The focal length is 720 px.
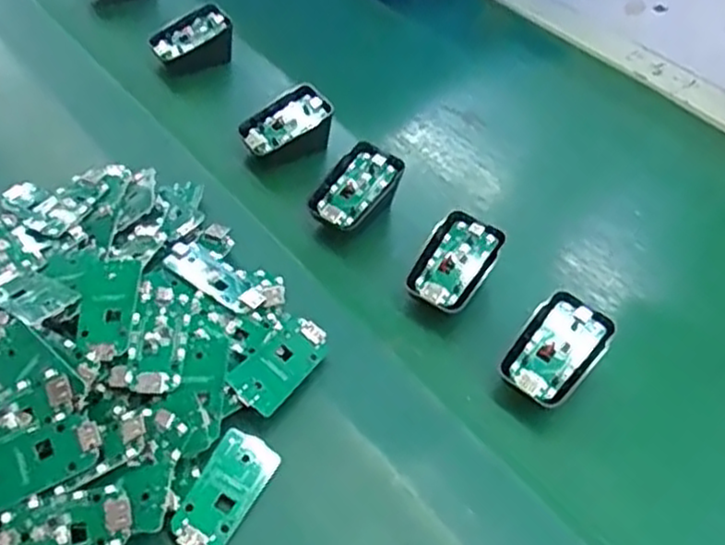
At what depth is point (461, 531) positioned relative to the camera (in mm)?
364

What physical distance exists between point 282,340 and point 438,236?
0.13 metres

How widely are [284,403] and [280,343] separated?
38mm

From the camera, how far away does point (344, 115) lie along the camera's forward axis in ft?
2.77

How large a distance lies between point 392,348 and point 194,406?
5.03 inches

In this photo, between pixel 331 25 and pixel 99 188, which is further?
pixel 331 25

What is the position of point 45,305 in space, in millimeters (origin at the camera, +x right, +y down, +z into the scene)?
(-175, 18, 398)

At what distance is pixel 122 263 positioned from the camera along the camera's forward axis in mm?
422

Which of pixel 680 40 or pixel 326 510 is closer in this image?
pixel 326 510

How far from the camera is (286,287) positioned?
0.46 m

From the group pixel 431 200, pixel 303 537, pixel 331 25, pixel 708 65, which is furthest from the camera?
pixel 331 25

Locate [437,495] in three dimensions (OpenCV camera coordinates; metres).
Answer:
(0.039, 0.117, 0.377)

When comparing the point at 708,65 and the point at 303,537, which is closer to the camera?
the point at 303,537

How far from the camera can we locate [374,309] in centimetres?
46.6

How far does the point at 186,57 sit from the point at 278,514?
420 mm

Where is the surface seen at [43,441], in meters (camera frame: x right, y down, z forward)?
(-0.158, 0.084, 0.358)

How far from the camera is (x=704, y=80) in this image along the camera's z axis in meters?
0.69

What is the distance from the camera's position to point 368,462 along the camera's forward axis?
381 mm

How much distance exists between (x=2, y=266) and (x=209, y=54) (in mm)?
284

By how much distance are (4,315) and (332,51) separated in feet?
1.78

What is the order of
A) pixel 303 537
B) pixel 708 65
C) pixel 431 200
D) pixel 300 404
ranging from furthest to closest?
pixel 708 65 > pixel 431 200 > pixel 300 404 > pixel 303 537

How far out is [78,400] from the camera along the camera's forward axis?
14.52 inches

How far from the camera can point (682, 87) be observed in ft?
2.23
